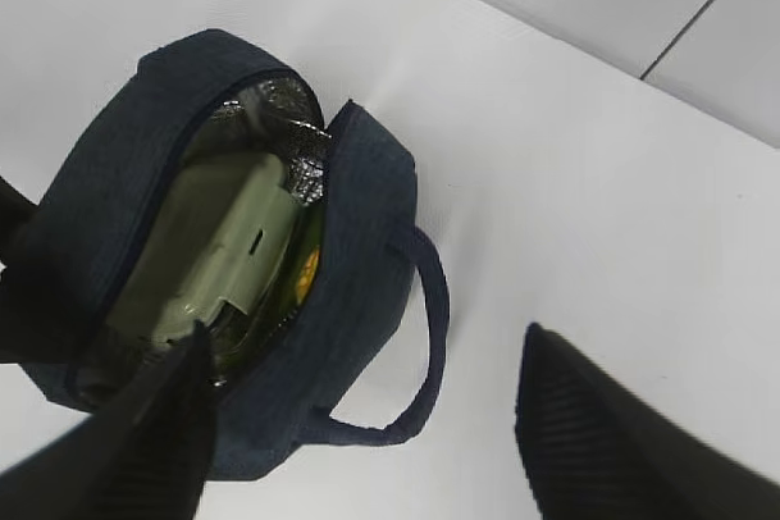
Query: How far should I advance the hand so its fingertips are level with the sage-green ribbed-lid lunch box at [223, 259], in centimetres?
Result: 23.6
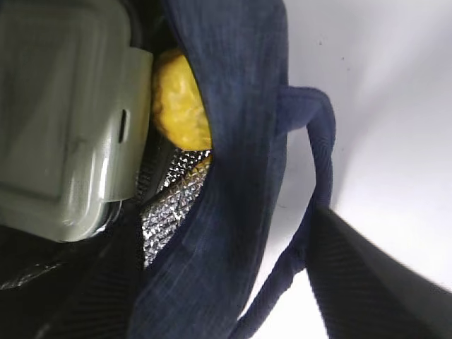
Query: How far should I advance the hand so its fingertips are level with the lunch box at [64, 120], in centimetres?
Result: 8.2
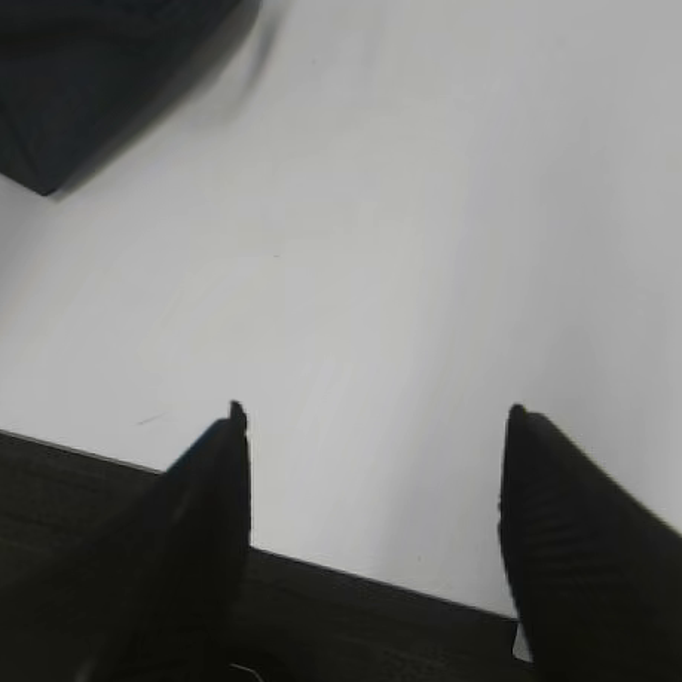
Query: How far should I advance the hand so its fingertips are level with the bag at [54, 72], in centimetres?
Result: 30.8
